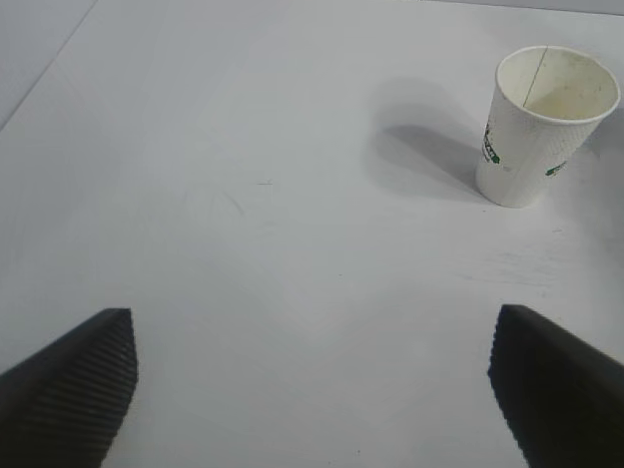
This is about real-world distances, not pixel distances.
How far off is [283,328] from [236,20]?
40.5cm

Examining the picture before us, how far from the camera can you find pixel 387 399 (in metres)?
0.36

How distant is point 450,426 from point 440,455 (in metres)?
0.02

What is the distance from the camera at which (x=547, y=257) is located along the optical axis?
43.0 centimetres

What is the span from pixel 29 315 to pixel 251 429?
195 millimetres

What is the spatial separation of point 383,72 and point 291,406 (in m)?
0.38

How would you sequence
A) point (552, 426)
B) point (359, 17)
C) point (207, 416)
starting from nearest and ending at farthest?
point (552, 426)
point (207, 416)
point (359, 17)

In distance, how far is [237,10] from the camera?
0.63 m

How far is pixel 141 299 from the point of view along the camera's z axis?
16.11 inches

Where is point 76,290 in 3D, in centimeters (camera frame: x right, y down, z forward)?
(-18.7, 4.5, 41.4)

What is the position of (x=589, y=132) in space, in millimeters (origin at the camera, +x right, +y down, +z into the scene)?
(200, -73, 369)

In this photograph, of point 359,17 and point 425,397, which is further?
point 359,17

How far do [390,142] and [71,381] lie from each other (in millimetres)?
446

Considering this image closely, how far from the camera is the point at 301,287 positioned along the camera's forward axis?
41.5 cm

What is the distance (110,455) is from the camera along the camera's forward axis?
343 millimetres

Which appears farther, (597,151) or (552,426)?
(597,151)

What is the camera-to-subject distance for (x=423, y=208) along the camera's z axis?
460mm

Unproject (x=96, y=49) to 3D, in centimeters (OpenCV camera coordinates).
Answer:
(-24.5, -21.0, 58.8)

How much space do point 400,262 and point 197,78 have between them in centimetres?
30.8

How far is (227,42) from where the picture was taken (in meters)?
0.59

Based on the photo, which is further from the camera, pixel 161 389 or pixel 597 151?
pixel 597 151

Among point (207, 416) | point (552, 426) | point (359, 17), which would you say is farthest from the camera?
point (359, 17)

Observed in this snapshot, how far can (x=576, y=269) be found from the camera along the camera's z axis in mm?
420
